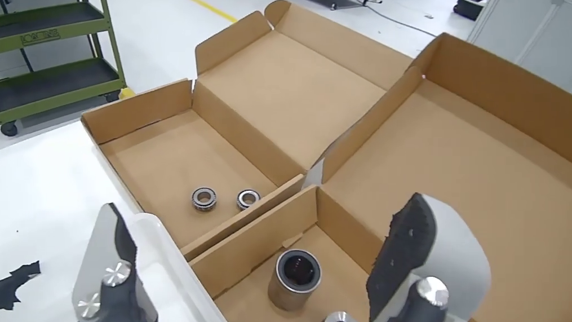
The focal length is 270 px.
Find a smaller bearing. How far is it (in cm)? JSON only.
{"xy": [204, 195], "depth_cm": 41.9}
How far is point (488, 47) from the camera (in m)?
1.57
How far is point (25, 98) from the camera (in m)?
1.22
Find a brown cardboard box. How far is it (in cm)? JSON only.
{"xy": [282, 82], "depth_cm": 47.6}
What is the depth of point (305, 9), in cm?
51.0
